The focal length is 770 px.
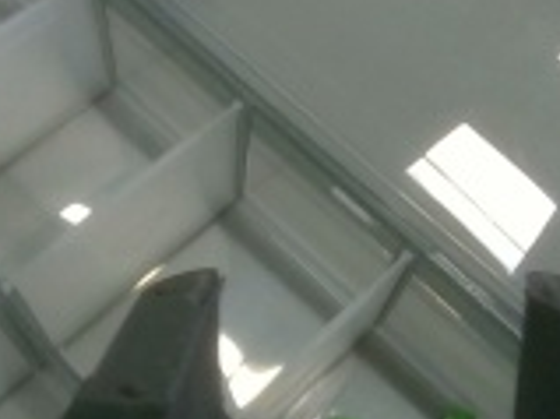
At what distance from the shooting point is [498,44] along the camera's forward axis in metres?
0.229

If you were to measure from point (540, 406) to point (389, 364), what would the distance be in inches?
3.68

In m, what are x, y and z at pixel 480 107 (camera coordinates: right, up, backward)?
(0.057, 0.028, -0.217)

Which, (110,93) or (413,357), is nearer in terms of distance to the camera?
(413,357)

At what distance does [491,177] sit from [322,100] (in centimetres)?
5.1

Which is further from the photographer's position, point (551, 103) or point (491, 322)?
point (551, 103)

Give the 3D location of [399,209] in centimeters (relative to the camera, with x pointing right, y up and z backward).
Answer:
(3.1, 0.0, -20.0)

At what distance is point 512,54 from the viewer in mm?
227

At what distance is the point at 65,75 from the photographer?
0.634 feet

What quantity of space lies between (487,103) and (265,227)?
0.075m

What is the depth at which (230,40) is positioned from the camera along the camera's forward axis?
0.722ft

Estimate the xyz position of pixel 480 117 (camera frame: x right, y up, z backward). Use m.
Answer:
(0.056, 0.025, -0.215)

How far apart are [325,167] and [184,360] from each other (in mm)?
95

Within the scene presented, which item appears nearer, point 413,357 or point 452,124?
point 413,357

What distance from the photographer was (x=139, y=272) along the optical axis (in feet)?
0.600

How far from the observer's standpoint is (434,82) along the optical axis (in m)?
0.220

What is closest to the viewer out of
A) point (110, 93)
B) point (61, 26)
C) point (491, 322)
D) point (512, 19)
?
point (491, 322)

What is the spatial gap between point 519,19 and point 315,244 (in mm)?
99

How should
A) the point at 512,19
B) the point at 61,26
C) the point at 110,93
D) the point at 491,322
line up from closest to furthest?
the point at 491,322, the point at 61,26, the point at 110,93, the point at 512,19

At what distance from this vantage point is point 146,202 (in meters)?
0.161

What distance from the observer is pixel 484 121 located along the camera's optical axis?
215 mm

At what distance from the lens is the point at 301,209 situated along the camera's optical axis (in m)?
0.197

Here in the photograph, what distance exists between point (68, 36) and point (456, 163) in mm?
104
